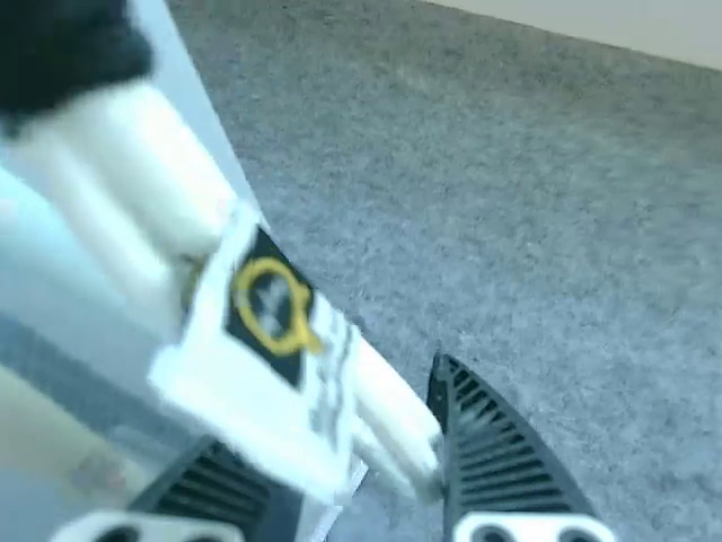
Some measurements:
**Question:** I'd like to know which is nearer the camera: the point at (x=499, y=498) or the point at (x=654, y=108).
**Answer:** Comparing the point at (x=499, y=498) with the point at (x=654, y=108), the nearer to the camera is the point at (x=499, y=498).

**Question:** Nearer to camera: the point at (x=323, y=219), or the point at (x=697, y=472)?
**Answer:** Checking the point at (x=323, y=219) against the point at (x=697, y=472), the one with less depth is the point at (x=697, y=472).

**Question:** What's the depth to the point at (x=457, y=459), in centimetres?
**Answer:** From where the picture was taken, the point at (x=457, y=459) is about 8.9 centimeters away.

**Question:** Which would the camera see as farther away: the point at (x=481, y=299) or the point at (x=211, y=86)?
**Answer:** Of the point at (x=481, y=299) and the point at (x=211, y=86), the more remote from the camera is the point at (x=211, y=86).

